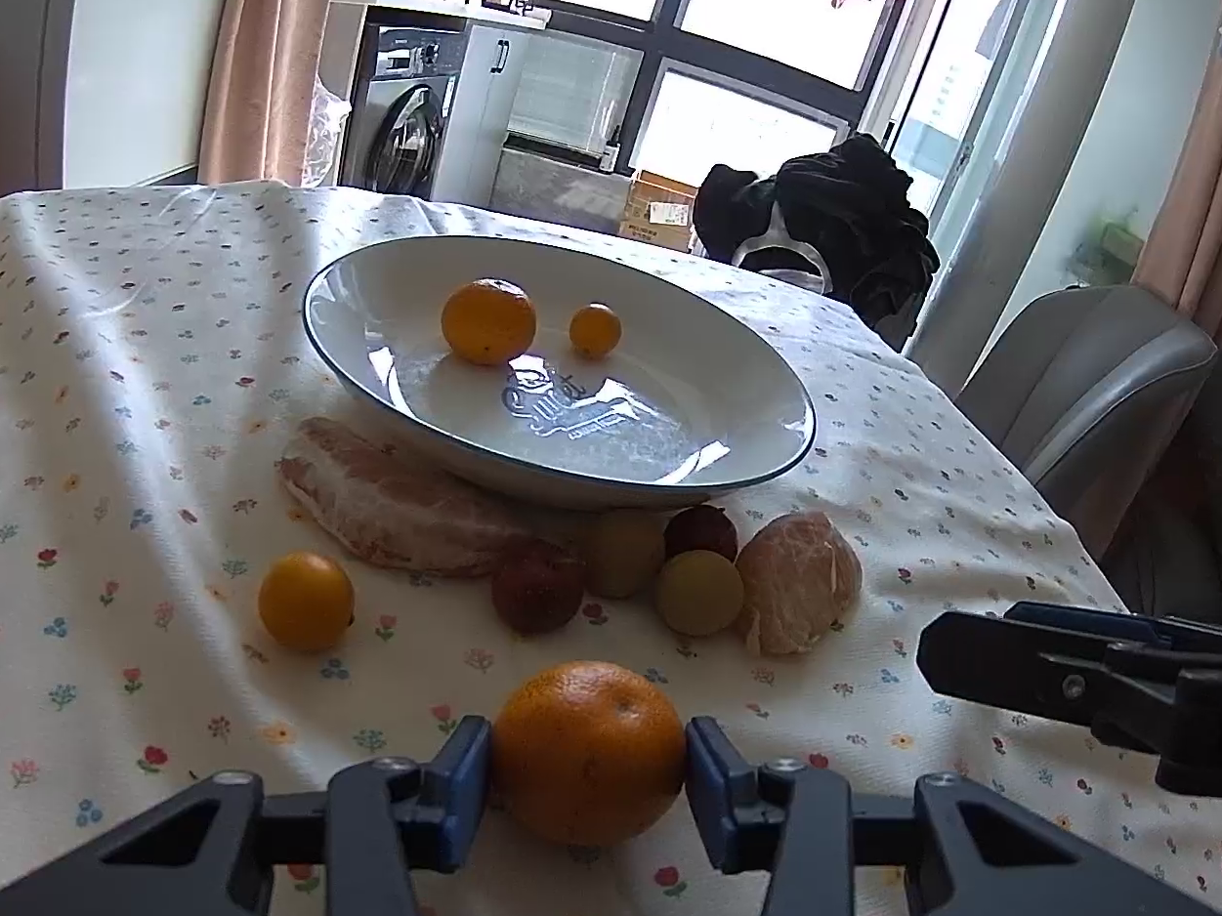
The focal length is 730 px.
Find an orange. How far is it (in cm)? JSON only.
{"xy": [586, 739], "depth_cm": 12.9}
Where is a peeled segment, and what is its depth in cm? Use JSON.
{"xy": [797, 567], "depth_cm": 23.4}
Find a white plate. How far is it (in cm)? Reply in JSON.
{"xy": [695, 409], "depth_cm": 32.0}
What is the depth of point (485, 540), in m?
0.207
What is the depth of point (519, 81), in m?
2.319
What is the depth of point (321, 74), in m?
1.245
